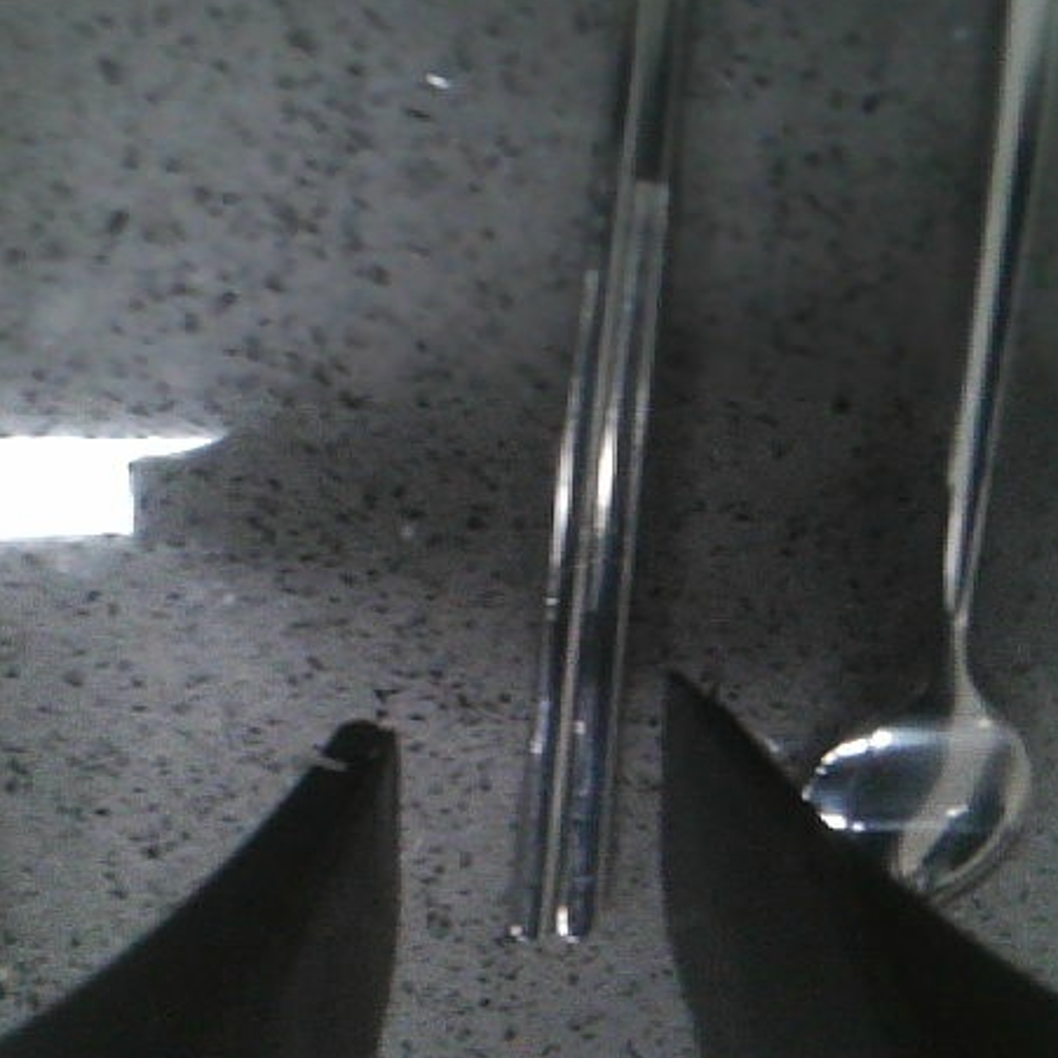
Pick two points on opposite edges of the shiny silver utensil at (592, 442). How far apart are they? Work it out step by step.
True size: about 1.1 cm
Edge pixels: (565, 440), (642, 448)
Size in the image = sqrt((642 - 565)^2 + (448 - 440)^2) = 77 px
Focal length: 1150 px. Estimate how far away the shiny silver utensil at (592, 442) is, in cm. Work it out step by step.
Distance = focal length * true size / size in the image = 1150 * 1.1 / 77 = 16.4 cm
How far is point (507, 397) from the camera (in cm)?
16.2
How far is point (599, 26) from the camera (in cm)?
15.2
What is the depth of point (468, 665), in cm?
17.1
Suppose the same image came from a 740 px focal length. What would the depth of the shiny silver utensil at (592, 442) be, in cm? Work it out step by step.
Distance = focal length * true size / size in the image = 740 * 1.1 / 77 = 10.6 cm
